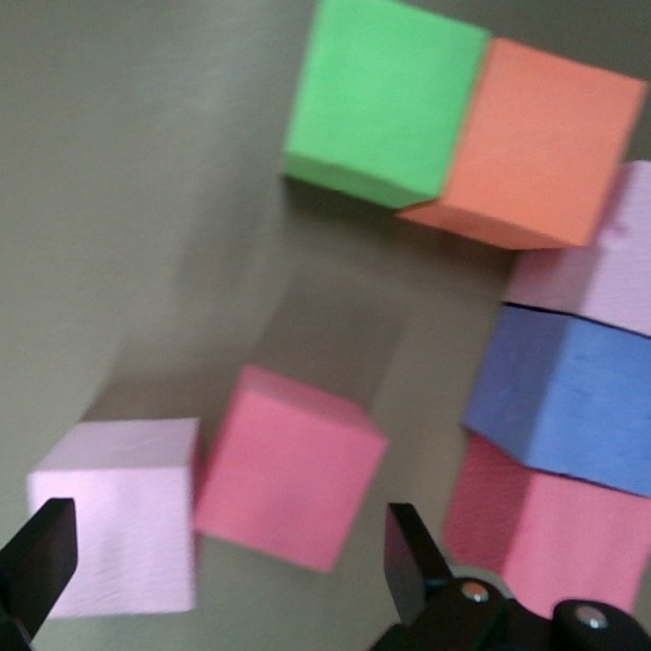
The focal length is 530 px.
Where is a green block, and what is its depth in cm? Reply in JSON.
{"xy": [391, 68], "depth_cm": 18.4}
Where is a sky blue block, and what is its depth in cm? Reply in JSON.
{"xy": [583, 399], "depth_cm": 20.5}
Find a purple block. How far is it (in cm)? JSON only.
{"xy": [126, 471], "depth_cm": 19.6}
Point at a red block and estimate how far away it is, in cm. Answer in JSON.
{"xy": [560, 536], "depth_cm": 21.1}
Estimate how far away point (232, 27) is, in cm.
23.9
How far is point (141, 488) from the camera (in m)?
0.197
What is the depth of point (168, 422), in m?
0.254
